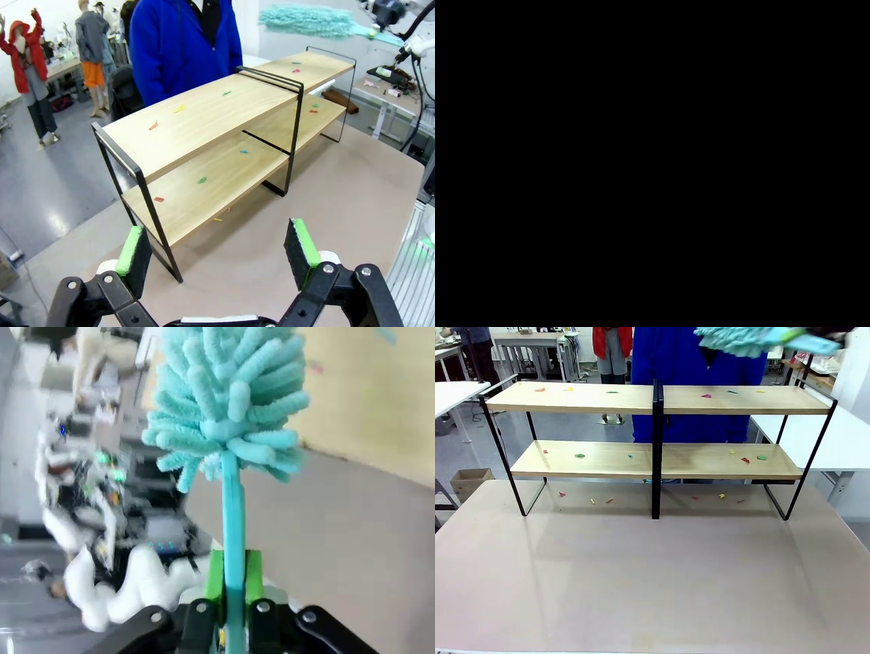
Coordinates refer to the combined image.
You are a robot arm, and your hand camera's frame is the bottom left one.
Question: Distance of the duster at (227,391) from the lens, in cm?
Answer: 10.8 cm or so.

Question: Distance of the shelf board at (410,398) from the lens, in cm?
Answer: 18.7 cm or so.

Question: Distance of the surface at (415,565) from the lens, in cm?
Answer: 43.7 cm or so.

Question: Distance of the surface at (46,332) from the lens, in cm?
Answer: 448.7 cm or so.

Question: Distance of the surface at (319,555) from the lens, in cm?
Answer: 63.5 cm or so.

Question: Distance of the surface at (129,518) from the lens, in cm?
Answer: 243.1 cm or so.

